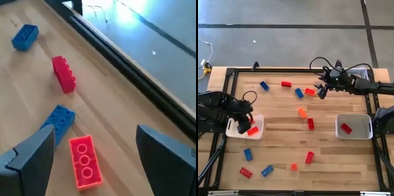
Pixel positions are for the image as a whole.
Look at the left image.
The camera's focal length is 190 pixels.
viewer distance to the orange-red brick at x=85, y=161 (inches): 9.6
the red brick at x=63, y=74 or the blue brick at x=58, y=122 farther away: red brick
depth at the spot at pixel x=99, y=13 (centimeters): 207.7
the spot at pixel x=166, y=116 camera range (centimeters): 31.9
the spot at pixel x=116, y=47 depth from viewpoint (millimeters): 405
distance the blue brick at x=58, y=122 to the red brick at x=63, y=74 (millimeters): 89
